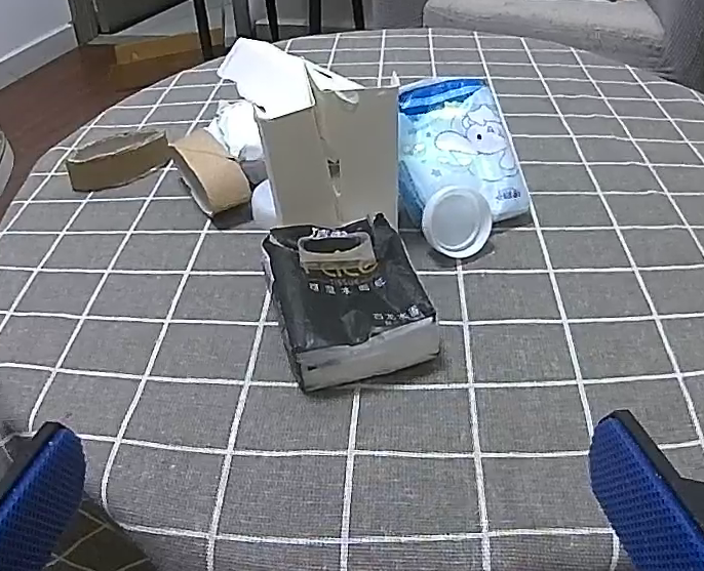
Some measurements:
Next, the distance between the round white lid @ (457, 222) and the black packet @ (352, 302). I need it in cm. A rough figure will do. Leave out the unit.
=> 7
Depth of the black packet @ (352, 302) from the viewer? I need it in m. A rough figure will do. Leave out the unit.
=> 0.23
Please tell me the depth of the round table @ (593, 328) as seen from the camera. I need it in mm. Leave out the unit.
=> 239
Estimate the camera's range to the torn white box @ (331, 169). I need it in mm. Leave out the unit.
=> 254
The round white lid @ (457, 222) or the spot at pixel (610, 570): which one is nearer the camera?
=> spot at pixel (610, 570)
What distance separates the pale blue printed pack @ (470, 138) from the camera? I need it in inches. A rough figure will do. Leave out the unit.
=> 12
